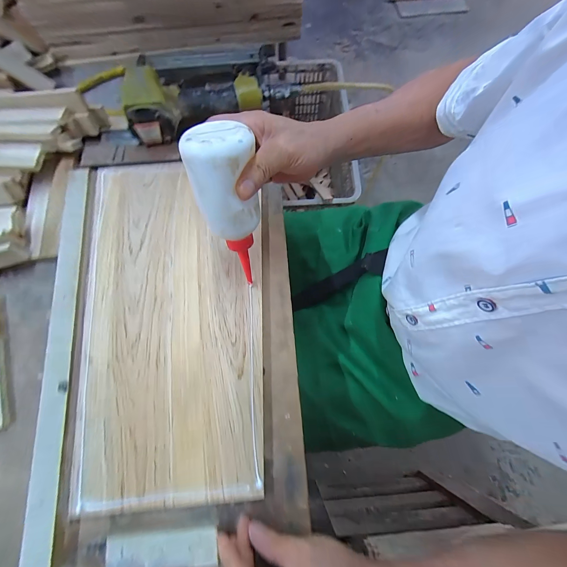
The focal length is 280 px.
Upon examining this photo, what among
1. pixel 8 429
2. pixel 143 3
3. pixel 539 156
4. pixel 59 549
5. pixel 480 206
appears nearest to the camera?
pixel 539 156

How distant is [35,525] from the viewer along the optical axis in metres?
0.267

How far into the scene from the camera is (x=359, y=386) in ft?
1.254

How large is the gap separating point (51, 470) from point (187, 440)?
0.140 metres

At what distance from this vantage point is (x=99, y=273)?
0.359 metres

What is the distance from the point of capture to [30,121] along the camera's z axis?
0.397 m

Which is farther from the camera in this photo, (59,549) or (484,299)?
(59,549)

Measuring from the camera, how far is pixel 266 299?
354 mm

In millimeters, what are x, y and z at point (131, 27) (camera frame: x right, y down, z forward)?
(-249, -421, 455)

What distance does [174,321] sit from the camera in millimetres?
340

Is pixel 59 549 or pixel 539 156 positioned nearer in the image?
pixel 539 156

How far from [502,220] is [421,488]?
920 millimetres

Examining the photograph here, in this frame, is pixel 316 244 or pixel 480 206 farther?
pixel 316 244

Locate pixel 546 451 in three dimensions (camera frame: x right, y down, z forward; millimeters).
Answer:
(215, 137, 226)

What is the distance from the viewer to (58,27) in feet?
1.452

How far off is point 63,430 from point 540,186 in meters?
0.466

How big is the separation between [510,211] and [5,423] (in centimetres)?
51.6

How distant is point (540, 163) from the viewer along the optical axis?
17.0cm

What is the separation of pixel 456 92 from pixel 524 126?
4.97 inches

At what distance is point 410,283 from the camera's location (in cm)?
26.6

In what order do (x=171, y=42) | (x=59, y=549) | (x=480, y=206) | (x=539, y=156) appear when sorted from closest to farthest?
(x=539, y=156)
(x=480, y=206)
(x=59, y=549)
(x=171, y=42)

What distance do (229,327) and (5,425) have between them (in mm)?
265

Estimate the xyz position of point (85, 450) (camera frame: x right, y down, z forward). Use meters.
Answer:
(-0.211, 0.178, 0.295)
